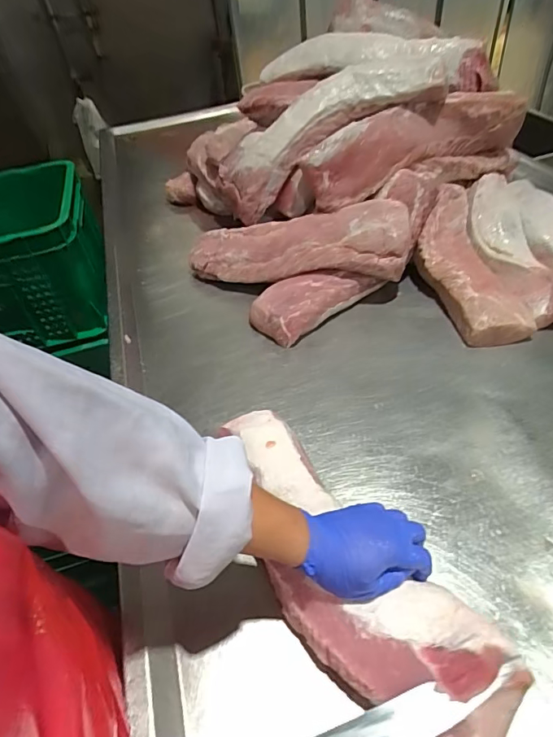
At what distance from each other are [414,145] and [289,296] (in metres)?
0.41

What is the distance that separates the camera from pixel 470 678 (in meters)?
0.39

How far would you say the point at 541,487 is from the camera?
58.1 centimetres

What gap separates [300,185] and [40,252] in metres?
0.51

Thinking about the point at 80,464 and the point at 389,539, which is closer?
the point at 80,464

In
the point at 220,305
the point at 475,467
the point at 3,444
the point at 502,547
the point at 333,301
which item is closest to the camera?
the point at 3,444

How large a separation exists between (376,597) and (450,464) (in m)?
0.24

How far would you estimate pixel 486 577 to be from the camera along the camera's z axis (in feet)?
1.67

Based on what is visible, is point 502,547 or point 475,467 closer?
point 502,547

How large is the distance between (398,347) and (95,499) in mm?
622

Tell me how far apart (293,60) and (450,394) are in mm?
804

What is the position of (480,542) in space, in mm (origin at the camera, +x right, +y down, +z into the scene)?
(242, 206, 539)

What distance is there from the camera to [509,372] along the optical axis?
73.2 cm

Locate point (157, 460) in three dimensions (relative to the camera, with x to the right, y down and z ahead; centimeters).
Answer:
(-9.0, 6.9, 34.3)

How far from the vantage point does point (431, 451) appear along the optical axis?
2.074ft

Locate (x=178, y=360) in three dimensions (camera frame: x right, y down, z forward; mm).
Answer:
(-173, -14, 800)

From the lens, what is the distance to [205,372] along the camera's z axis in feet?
2.57

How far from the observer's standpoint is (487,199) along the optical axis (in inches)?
37.31

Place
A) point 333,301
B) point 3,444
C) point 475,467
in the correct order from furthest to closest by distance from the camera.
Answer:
point 333,301 → point 475,467 → point 3,444

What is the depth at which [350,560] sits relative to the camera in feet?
1.40

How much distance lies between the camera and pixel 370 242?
83.7cm

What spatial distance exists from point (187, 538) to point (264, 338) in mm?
515

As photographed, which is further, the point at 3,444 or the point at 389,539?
the point at 389,539
